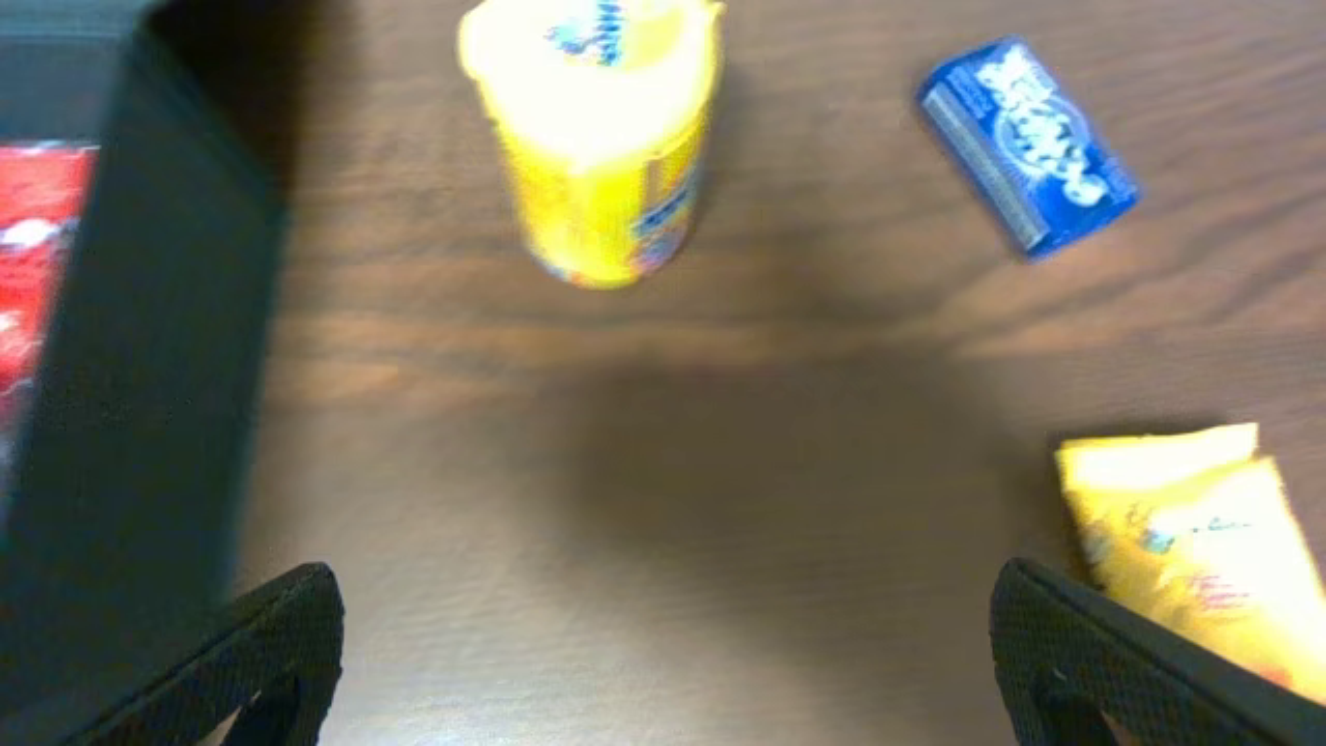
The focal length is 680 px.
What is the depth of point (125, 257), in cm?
15.9
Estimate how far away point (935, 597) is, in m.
0.203
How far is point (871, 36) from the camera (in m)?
0.271
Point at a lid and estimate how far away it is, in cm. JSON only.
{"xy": [591, 71], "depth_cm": 14.9}
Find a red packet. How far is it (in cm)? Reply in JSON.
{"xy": [44, 168], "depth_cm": 18.8}
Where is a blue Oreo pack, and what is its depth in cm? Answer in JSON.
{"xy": [1057, 185], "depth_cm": 22.6}
